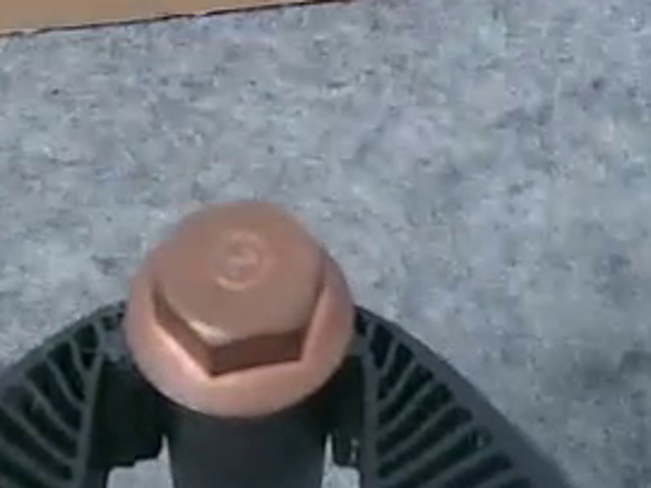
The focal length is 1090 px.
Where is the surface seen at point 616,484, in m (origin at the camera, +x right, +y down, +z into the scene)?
(0.062, 0.051, 0.248)

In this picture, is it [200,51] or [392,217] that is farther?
[200,51]

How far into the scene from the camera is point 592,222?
10.90 inches

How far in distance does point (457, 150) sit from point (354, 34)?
48 millimetres

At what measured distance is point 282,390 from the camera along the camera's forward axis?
112 mm

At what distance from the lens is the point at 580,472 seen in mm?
249

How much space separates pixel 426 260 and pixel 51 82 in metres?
0.119

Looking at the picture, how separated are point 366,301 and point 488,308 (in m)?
0.029

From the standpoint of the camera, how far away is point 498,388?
10.19 inches

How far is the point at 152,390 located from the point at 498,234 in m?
0.171

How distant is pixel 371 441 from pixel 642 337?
0.169 meters

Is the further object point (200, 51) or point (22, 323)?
point (200, 51)

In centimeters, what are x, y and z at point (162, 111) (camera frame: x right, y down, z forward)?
(-4.5, -3.6, 29.9)

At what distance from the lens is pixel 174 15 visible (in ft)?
1.021

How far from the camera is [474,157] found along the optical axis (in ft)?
0.944

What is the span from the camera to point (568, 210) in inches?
10.98

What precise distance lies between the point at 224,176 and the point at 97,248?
0.038 meters

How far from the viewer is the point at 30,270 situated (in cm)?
27.9

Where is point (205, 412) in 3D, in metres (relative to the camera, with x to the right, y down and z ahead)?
(-0.012, 0.017, 0.111)

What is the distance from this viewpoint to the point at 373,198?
28.3 cm
